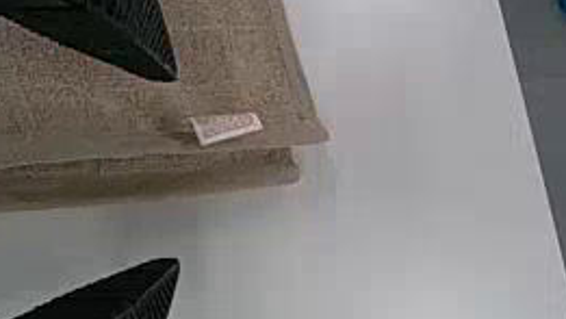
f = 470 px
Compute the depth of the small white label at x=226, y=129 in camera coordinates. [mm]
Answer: ~230mm.
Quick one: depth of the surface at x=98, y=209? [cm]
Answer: ~21.5cm.
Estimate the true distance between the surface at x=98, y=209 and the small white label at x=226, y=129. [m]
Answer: ~0.065m.
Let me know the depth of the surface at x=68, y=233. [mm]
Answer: ~208mm.
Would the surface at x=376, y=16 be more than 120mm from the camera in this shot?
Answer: Yes.
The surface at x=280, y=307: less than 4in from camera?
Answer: No.
